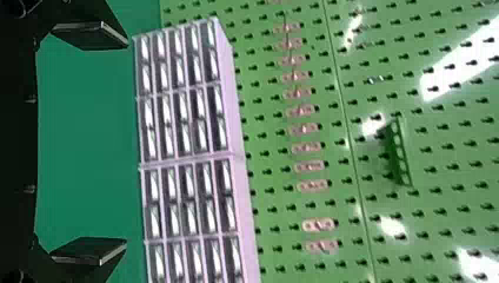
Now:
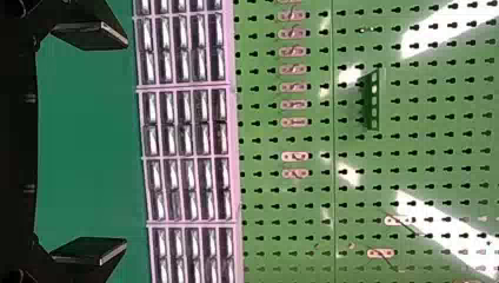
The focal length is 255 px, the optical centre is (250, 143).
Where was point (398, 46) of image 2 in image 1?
[415, 91]
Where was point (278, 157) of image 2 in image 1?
[299, 227]
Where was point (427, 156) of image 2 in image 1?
[484, 212]
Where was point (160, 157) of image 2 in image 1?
[163, 239]
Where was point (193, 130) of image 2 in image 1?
[197, 206]
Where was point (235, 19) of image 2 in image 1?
[239, 86]
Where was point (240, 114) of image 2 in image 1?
[252, 182]
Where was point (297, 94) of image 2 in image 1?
[311, 155]
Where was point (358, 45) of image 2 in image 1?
[369, 96]
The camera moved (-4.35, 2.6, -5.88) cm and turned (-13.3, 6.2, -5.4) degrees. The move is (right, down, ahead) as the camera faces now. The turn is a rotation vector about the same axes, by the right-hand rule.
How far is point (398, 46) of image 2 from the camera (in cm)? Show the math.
In image 1: (415, 91)
Lens distortion: small
With the camera's turn undone = (415, 91) rotated by (13.3, -6.2, 5.4) degrees = (395, 46)
Parallax in x = 395 - 398 = -3 px, too small to triangulate
Estimated depth ≈ 71.4 cm
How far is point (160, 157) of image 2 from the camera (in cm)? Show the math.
In image 1: (163, 239)
Lens distortion: small
With the camera's turn undone = (163, 239) rotated by (13.3, -6.2, 5.4) degrees = (131, 169)
Parallax in x = 131 - 160 = -29 px
Pixels from centre = 131 - 250 = -119 px
Depth = (focal length * move right - pixels from centre * move ahead) / parallax = (255 * (-4.35) - (-119) * (-5.88)) / (-29) = (-1109.25 - 699.72) / (-29) = -1808.97 / (-29) = 62.4 cm
